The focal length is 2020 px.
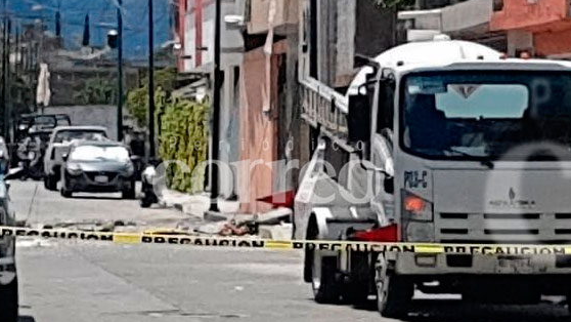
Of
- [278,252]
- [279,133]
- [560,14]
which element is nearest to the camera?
[560,14]

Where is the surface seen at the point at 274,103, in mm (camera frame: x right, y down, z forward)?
(-264, -1420, 49568)

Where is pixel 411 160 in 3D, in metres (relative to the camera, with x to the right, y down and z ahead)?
(1.21, 0.00, 19.29)

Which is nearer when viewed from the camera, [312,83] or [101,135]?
[312,83]

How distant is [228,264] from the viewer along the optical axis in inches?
1172

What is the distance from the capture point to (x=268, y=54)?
49040 millimetres

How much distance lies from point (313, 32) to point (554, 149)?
62.0 feet

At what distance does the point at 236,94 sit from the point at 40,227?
2078cm

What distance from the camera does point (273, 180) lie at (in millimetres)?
49217

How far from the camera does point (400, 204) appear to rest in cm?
1939

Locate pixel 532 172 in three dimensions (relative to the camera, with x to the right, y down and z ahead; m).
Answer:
(2.35, 0.11, 19.23)

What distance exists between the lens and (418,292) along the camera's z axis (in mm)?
24573

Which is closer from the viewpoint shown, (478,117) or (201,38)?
(478,117)

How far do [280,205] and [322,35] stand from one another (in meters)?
4.33

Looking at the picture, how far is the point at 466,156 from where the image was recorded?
19.3 m

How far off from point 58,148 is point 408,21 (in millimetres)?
25608

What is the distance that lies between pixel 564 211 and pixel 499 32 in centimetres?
1361

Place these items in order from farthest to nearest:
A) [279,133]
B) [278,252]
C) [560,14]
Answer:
1. [279,133]
2. [278,252]
3. [560,14]

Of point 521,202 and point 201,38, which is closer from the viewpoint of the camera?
point 521,202

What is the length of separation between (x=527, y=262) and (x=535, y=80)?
178 centimetres

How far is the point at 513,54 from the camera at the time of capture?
105 feet

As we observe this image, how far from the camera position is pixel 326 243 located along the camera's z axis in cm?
1886

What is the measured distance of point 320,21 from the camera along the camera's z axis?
43459mm
